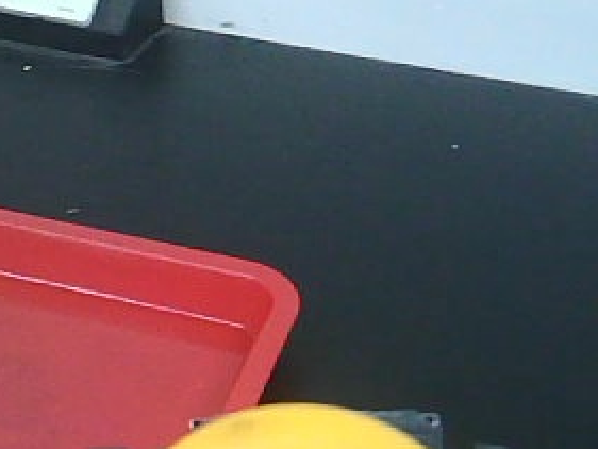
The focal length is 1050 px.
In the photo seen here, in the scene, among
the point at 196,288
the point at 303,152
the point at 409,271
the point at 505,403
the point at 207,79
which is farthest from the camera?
the point at 207,79

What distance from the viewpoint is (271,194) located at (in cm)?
70.4

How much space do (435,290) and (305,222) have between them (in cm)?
10.2

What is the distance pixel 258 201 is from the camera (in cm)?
69.8

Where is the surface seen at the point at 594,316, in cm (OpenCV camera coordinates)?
(17.2, 5.4, 61.4)

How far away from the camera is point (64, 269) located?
597 millimetres

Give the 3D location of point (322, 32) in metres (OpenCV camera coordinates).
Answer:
(0.020, -0.162, 0.899)

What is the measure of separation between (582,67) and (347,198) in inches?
10.43

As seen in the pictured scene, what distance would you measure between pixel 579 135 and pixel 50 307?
425 mm

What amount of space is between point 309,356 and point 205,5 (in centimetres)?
44.4

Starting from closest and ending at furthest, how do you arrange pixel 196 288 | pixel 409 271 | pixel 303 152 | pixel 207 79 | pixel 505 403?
pixel 505 403 < pixel 196 288 < pixel 409 271 < pixel 303 152 < pixel 207 79

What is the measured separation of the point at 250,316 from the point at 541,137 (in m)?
0.32

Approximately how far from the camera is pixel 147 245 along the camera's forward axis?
1.939 ft

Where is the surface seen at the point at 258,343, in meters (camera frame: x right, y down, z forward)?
(-0.020, 0.060, 0.526)

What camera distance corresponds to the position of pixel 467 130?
79.6 centimetres

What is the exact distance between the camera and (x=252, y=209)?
2.255 feet

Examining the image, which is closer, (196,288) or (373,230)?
(196,288)

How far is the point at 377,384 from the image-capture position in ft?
1.81

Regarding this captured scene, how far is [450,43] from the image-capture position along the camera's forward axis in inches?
34.32

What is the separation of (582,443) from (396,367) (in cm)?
10.2

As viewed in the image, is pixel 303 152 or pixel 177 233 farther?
pixel 303 152

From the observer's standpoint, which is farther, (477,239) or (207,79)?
(207,79)

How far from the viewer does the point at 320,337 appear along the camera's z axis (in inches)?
22.86
